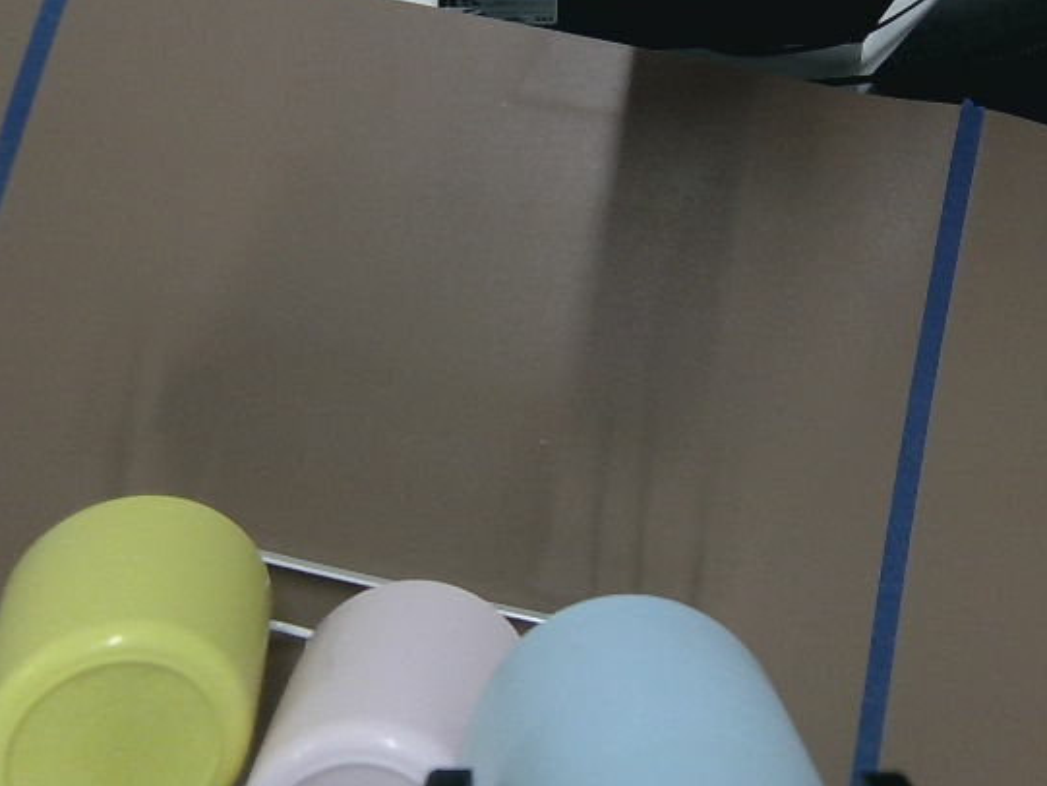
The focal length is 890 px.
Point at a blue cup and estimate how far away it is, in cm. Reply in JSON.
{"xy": [631, 692], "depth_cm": 14.7}
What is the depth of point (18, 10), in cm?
38.8
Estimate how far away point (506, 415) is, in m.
0.369
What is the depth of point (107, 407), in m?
0.364
